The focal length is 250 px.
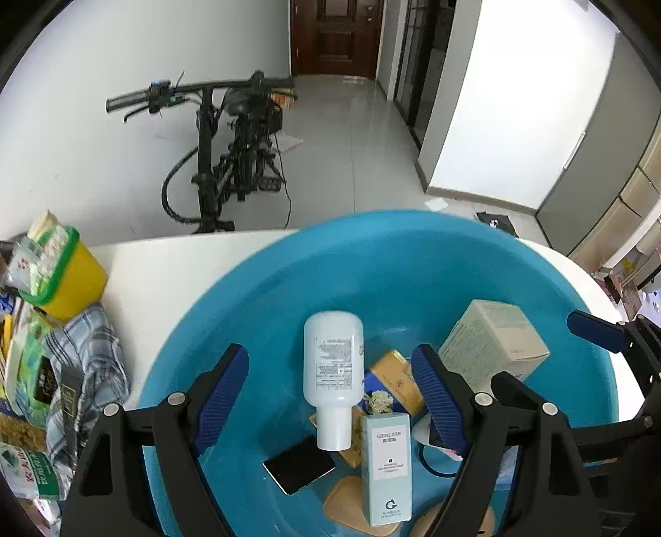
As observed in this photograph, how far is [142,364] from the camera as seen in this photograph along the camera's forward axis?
19.3 cm

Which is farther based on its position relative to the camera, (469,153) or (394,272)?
(469,153)

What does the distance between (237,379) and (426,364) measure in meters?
0.080

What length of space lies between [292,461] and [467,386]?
125mm

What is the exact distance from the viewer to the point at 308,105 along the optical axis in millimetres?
2125

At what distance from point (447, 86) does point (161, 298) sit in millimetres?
1525

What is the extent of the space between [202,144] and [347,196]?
97.3 cm

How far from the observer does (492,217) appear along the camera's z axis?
1329 millimetres

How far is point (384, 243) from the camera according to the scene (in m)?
0.155

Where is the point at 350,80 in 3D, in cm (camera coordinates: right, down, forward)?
(28.0, -278.1, 275.7)

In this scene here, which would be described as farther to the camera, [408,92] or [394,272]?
[408,92]

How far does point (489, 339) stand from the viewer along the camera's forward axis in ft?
0.457

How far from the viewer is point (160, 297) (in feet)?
0.763

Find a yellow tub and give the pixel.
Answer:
[74,285]

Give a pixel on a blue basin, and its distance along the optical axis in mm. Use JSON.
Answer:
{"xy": [256, 289], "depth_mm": 130}

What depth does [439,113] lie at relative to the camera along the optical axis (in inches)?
44.21

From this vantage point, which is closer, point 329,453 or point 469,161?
point 329,453

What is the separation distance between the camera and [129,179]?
59.8 centimetres

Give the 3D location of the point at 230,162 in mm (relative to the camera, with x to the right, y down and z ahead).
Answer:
(-362, -424, 805)

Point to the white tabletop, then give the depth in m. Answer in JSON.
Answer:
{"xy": [165, 272], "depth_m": 0.248}

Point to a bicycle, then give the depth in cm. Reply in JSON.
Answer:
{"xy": [231, 157], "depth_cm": 81.8}
